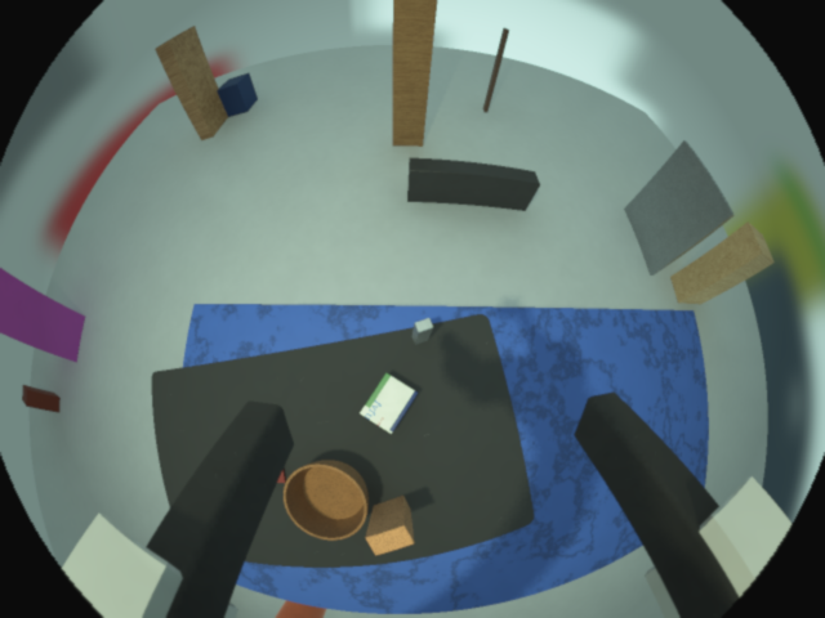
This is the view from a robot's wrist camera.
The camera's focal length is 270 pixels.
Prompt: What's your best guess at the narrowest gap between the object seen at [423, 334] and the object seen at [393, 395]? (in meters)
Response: about 0.062m

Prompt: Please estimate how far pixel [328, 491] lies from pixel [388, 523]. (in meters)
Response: about 0.125m

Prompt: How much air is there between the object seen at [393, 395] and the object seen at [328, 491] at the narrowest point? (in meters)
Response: about 0.075m

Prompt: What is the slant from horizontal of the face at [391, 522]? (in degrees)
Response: about 90°

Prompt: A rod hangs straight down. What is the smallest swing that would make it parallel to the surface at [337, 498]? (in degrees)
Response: about 90°

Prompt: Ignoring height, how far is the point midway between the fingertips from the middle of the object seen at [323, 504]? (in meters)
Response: about 0.176m

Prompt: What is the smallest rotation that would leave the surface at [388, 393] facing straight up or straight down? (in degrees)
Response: about 0°

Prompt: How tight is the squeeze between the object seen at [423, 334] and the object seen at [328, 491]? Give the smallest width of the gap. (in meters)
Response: about 0.206m

